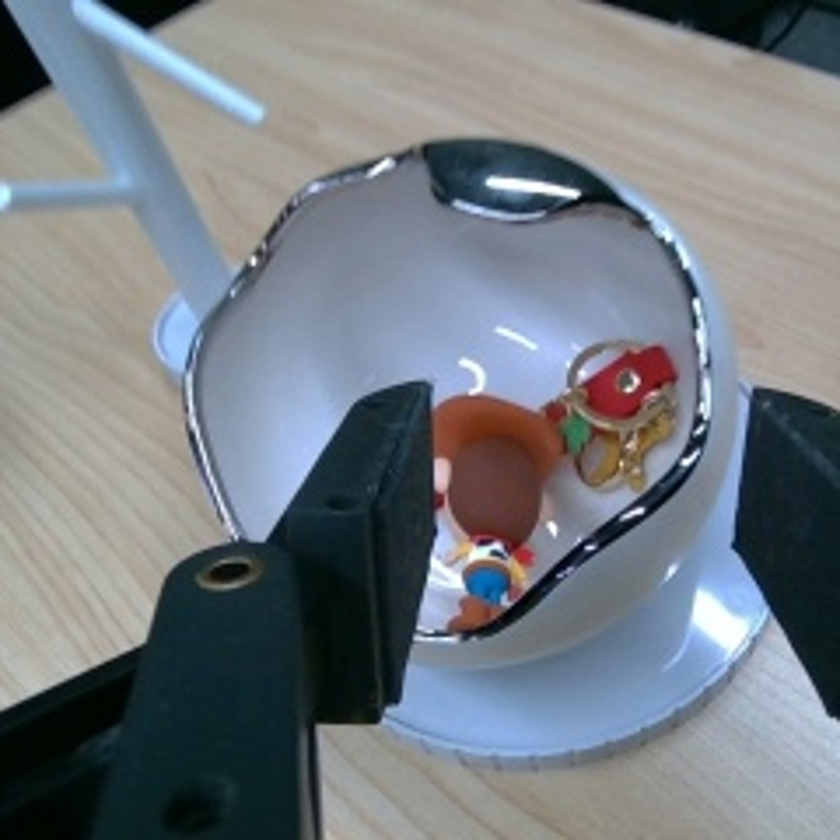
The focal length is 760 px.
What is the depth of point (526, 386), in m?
0.23
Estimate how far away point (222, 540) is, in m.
0.26
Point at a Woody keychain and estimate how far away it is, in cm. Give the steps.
Pixel: (614, 411)
Edges: (601, 486), (621, 340)
Apparent size = sqrt((621 - 601)**2 + (486 - 340)**2) = 147 px
Real size ~ 4.4 cm
Depth = focal length * real size / apparent size = 760 * 4.4 / 147 = 22.7 cm
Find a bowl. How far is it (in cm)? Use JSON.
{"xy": [463, 267], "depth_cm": 23.2}
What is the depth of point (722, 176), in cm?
34.6
